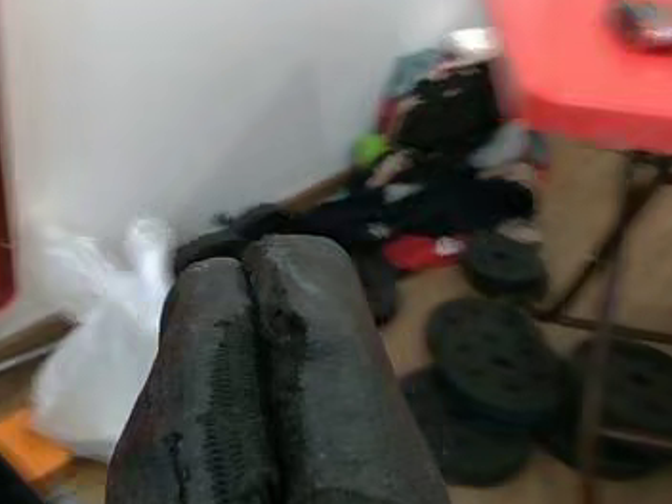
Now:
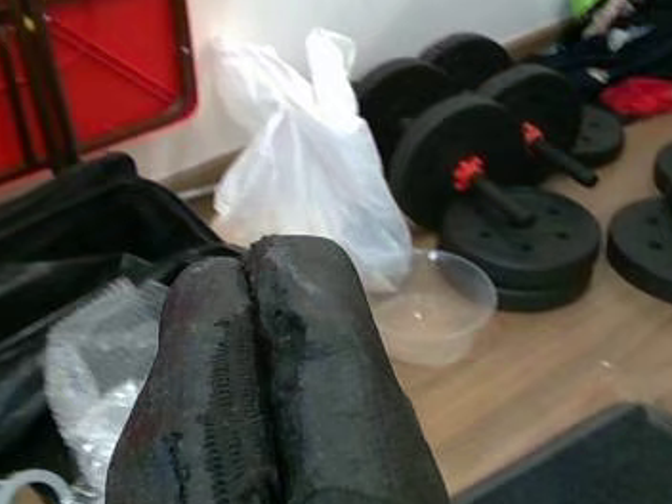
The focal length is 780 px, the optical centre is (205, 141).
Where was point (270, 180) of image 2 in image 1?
[91, 372]
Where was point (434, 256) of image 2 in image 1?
hidden
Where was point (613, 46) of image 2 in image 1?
[389, 201]
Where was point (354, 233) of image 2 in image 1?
hidden
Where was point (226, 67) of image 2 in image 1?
[47, 256]
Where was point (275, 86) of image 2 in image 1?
[98, 279]
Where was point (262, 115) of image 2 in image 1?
[80, 304]
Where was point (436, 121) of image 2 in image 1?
hidden
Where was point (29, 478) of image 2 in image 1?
out of view
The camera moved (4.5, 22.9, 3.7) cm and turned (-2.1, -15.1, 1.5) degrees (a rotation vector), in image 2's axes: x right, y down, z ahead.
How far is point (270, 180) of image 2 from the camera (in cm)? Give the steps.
In image 1: (91, 372)
Lens distortion: small
Without the rotation = (91, 372) rotated by (2.1, 15.1, -1.5) degrees = (304, 341)
Parallax in y = 341 - 180 = 161 px
Pixels from centre = 341 - 141 = 200 px
Depth = (focal length * move down - pixels from centre * move ahead) / parallax = (780 * 22.9 - 200 * 3.7) / 161 = (17862 - 740) / 161 = 17122 / 161 = 106.3 cm
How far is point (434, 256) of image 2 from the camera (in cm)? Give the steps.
In image 1: hidden, so can't triangulate
Depth ≈ 101.4 cm
